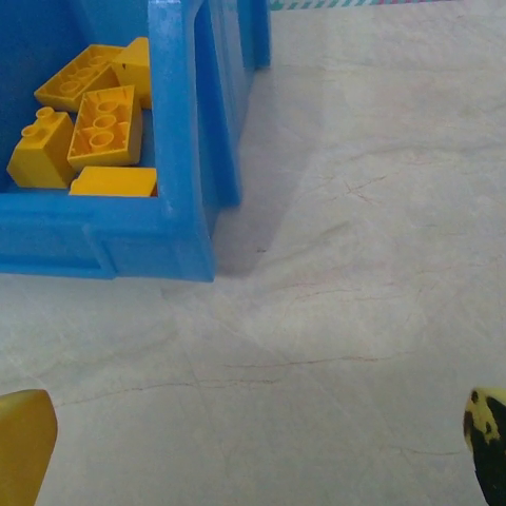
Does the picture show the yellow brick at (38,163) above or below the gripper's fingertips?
The yellow brick at (38,163) appears above the gripper's fingertips in the picture.
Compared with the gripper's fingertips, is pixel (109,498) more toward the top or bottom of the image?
Pixel (109,498) is nearer the bottom of the image than the gripper's fingertips.
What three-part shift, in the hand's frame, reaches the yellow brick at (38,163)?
Move 11.7 cm to the left, 1.9 cm up and 15.1 cm forward.
